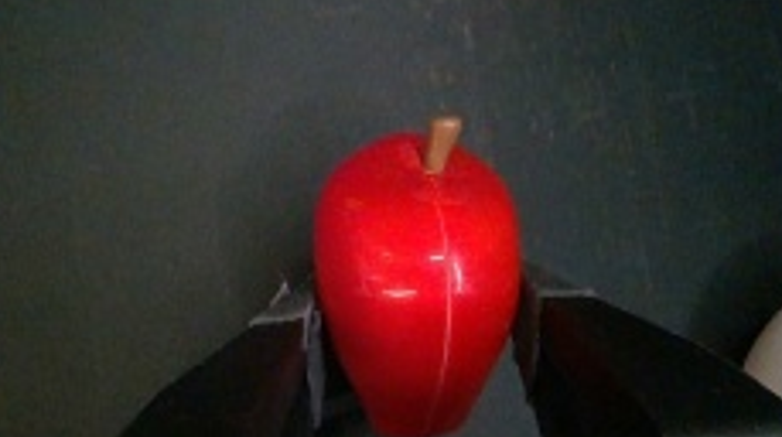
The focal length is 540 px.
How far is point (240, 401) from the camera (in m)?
0.084
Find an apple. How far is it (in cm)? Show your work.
Pixel: (418, 240)
Edges: (327, 314), (518, 251)
Span in pixels = sqrt((518 - 327)^2 + (314 - 251)^2) = 201 px
Real span ≈ 4.4 cm
Depth = focal length * real span / span in pixels = 540 * 4.4 / 201 = 11.8 cm
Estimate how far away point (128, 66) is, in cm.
18.7
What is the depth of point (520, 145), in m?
0.224
